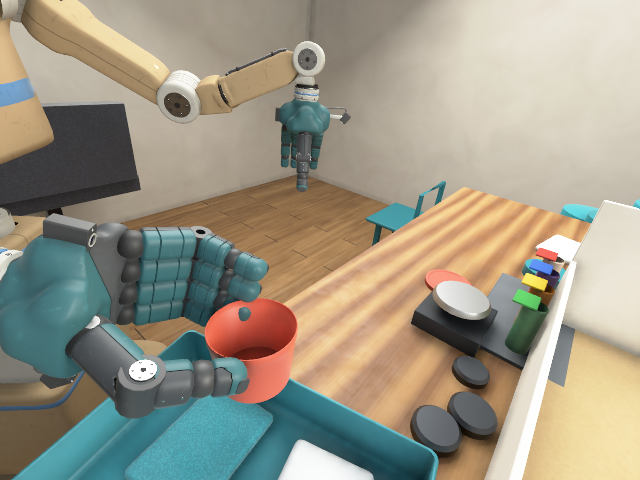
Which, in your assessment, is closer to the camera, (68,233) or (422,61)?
(68,233)

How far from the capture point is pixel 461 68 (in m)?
2.262

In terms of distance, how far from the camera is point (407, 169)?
108.33 inches

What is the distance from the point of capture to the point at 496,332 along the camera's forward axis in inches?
22.53

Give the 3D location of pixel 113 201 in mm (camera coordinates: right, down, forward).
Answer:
(-1354, -253, 2179)

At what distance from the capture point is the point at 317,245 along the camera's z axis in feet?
7.325

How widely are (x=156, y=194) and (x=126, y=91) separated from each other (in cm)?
68.7

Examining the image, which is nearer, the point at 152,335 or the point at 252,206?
the point at 152,335

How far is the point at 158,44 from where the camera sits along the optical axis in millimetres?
2040

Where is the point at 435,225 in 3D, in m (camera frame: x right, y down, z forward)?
(0.331, -0.042, 0.953)

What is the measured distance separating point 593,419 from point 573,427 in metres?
0.039

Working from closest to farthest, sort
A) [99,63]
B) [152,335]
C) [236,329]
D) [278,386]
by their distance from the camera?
[278,386] < [236,329] < [99,63] < [152,335]

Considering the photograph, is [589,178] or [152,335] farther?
[589,178]

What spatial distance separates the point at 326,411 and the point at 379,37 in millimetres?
2822

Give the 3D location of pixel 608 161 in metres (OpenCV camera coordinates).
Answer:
(1.684, -0.458, 1.938)

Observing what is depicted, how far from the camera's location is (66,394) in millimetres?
700

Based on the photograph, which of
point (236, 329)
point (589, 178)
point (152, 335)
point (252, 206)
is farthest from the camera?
point (252, 206)

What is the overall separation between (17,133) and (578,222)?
1464 mm

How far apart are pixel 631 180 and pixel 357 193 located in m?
1.901

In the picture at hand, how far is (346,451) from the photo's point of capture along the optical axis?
36.8 centimetres

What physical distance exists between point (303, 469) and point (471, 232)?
0.786 meters

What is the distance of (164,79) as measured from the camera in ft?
2.564

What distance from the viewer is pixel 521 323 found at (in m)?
0.514
